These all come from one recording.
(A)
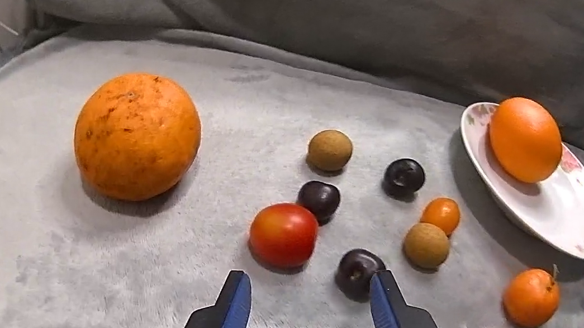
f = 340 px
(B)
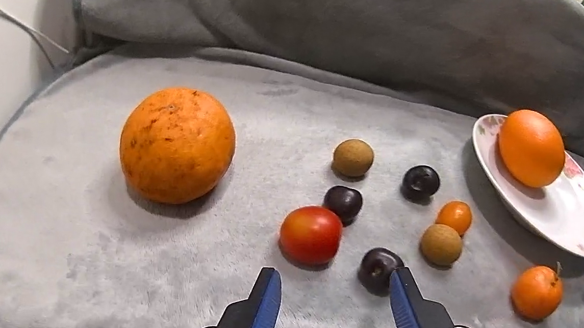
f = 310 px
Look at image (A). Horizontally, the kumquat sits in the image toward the right.
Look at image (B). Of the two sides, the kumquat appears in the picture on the right.
